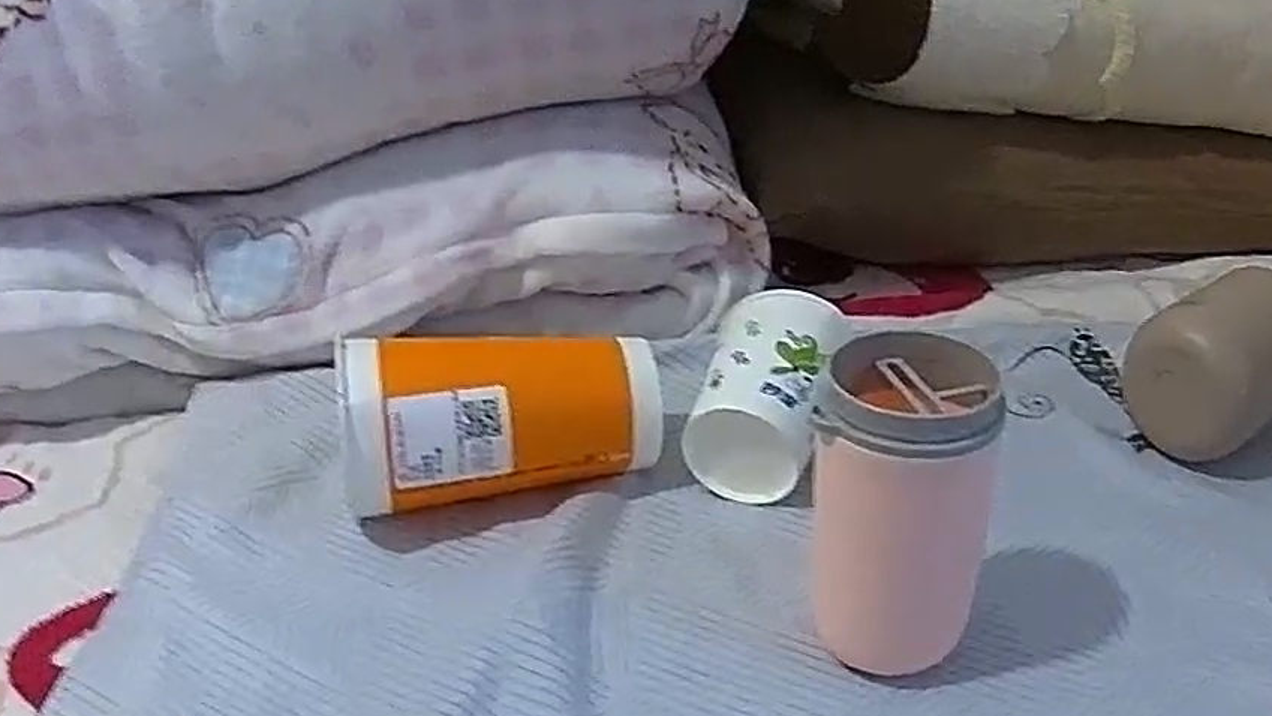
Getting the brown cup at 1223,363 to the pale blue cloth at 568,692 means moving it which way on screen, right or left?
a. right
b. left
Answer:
b. left
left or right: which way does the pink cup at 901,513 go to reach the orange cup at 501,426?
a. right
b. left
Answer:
b. left
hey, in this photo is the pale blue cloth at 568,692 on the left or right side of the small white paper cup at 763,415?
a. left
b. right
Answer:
a. left
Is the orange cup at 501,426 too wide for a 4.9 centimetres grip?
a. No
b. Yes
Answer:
b. Yes
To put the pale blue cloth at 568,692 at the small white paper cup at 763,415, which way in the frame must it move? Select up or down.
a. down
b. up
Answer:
b. up
